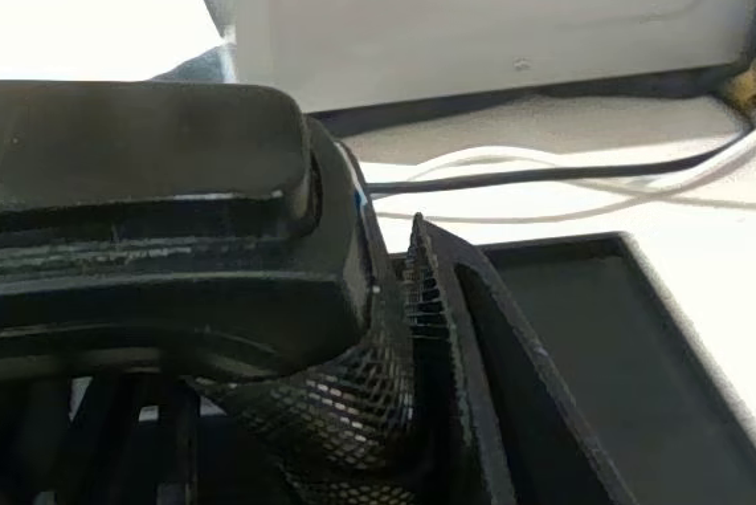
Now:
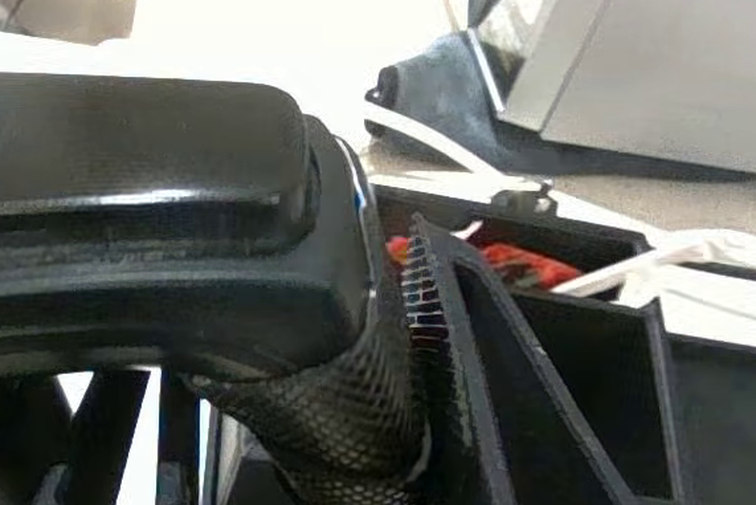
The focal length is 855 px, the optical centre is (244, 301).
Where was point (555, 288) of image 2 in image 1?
hidden
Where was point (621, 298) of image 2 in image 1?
hidden
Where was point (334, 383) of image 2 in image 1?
on the gripper
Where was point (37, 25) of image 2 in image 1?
out of view
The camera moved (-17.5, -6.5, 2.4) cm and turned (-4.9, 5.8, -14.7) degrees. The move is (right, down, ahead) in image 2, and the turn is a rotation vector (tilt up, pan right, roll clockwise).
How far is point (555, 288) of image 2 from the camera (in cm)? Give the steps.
Same point in image 1: hidden, so can't triangulate
Estimated depth ≈ 33.1 cm
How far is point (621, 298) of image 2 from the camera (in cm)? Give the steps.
Same point in image 1: hidden, so can't triangulate
Estimated depth ≈ 33.5 cm
